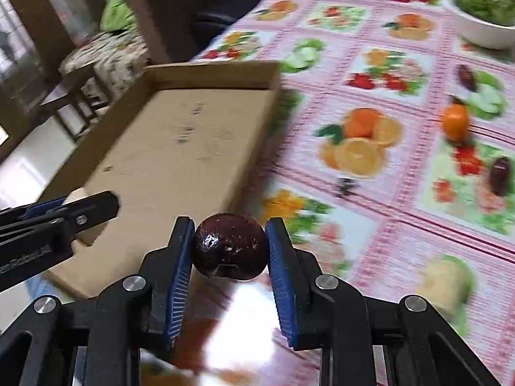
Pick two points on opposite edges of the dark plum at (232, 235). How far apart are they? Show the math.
Physical span ≈ 2.6 cm
Endpoints: (226, 278), (236, 213)
Apparent span = √((236 − 226)² + (278 − 213)²) = 66 px
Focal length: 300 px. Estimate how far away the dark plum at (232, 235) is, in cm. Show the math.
Distance from the camera = focal length × physical span / apparent span = 300 × 2.6 / 66 = 11.8 cm
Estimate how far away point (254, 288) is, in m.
0.199
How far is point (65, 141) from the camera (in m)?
2.234
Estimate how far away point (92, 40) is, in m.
2.524
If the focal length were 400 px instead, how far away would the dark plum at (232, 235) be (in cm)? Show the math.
Distance from the camera = focal length × physical span / apparent span = 400 × 2.6 / 66 = 15.8 cm
